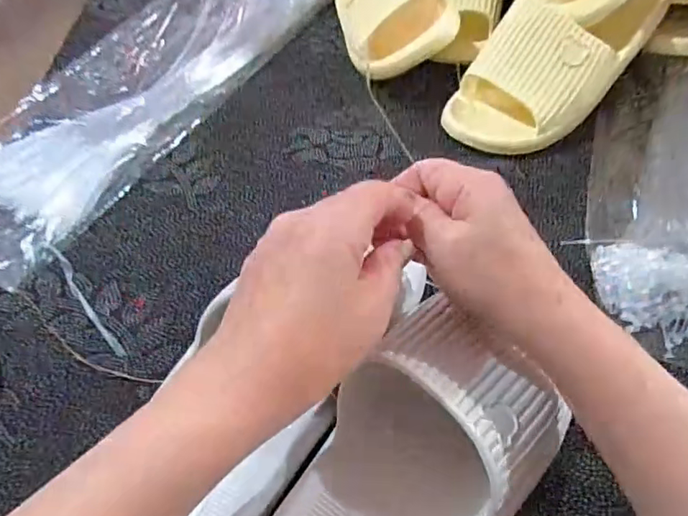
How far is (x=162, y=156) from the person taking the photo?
0.51 metres

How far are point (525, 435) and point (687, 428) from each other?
0.07 meters

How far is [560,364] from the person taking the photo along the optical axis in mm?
262

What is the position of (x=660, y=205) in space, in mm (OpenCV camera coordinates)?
(250, -40, 432)

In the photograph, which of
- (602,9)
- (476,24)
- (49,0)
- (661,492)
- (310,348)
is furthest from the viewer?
(49,0)

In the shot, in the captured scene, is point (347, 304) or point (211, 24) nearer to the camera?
point (347, 304)

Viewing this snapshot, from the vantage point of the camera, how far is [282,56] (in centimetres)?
59.7

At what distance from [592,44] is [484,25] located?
119 mm

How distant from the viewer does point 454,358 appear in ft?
0.95

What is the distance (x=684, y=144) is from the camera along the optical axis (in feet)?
1.57

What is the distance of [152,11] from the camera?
0.62 metres

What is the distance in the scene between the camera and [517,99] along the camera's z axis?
0.48 metres

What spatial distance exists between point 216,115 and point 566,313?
39.4 cm

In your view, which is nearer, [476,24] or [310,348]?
[310,348]

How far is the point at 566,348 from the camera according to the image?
26.0 cm

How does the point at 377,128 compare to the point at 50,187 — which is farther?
the point at 377,128

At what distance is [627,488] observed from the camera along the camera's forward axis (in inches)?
10.39

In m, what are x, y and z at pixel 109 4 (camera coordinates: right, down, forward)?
(-0.259, -0.277, 0.680)

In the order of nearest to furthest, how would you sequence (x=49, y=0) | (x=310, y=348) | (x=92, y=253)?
(x=310, y=348) → (x=92, y=253) → (x=49, y=0)

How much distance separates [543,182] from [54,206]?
0.40 metres

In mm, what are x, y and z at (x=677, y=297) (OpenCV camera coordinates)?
(231, 28, 369)

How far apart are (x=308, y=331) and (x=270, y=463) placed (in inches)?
4.24
